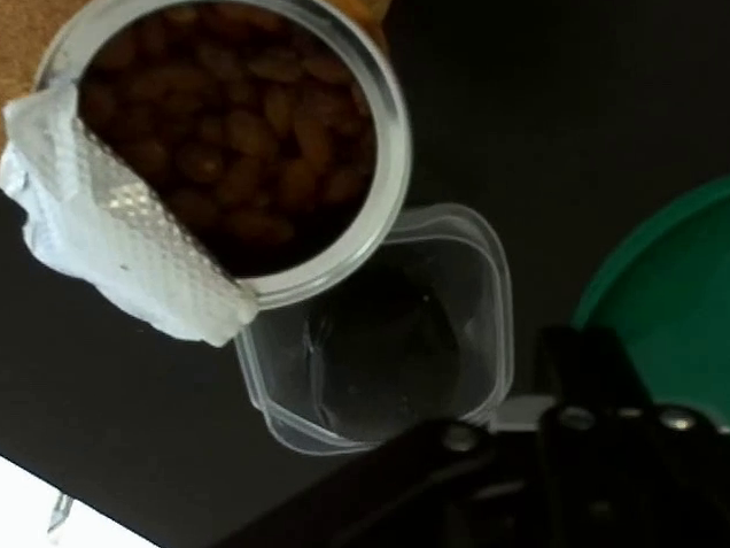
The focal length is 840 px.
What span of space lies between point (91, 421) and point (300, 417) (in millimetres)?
95

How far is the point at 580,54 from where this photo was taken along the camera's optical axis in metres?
0.27

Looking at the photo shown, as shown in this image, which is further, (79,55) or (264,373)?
(264,373)

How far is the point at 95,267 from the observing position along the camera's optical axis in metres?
0.21

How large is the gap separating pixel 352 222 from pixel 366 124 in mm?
26

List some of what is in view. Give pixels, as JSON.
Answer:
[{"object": "clear container", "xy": [380, 348]}]

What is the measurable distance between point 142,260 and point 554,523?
0.454ft

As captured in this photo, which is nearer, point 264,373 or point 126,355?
point 264,373

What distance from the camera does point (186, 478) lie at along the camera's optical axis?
1.155 feet

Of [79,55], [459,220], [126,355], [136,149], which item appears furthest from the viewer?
[126,355]

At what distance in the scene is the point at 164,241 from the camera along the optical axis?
8.07 inches

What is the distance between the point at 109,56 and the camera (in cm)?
20.3

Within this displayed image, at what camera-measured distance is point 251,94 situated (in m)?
0.23

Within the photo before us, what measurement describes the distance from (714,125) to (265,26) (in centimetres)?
16.1

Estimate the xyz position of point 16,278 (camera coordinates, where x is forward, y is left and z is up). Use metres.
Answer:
(0.295, 0.118, -0.002)

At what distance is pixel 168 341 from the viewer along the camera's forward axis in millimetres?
314

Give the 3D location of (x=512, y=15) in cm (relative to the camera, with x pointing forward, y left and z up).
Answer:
(25.9, -4.6, 8.0)

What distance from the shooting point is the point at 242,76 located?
22.1cm
